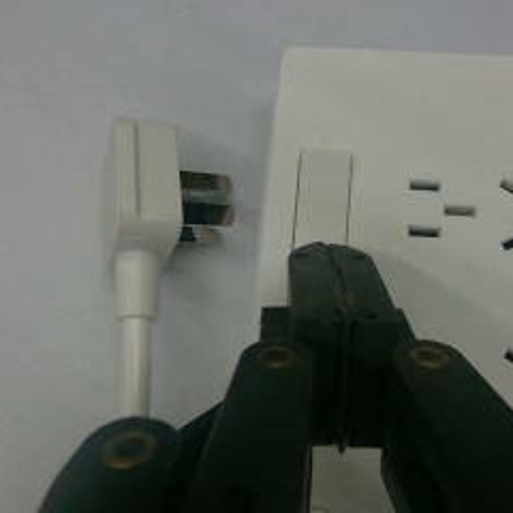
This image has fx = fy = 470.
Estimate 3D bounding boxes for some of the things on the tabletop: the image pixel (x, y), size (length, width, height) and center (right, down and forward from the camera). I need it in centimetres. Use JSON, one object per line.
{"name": "white power plug", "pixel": [146, 208], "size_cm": [7.0, 3.0, 3.6], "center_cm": [-2.8, 0.3, 12.7]}

